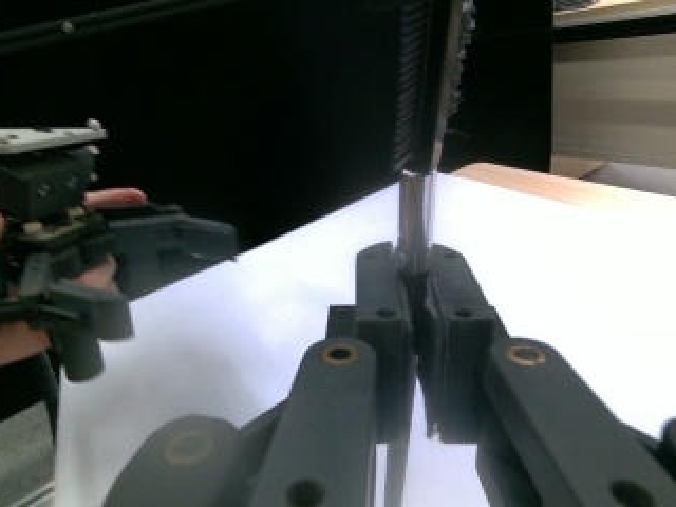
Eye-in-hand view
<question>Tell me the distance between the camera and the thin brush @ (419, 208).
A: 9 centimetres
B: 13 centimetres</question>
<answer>A</answer>
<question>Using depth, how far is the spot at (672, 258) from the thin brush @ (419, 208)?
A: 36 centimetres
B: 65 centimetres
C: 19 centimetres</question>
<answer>A</answer>
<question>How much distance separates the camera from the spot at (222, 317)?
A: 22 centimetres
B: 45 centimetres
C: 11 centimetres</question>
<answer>B</answer>
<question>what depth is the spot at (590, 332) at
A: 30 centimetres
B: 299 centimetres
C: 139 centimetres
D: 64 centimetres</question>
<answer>A</answer>
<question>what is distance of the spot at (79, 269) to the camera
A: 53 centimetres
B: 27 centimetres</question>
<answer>B</answer>
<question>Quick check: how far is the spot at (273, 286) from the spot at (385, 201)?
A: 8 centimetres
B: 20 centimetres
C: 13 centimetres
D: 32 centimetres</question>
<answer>B</answer>
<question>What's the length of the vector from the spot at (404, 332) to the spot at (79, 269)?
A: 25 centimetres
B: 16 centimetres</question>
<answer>A</answer>
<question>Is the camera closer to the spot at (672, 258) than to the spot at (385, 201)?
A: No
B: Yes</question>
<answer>B</answer>
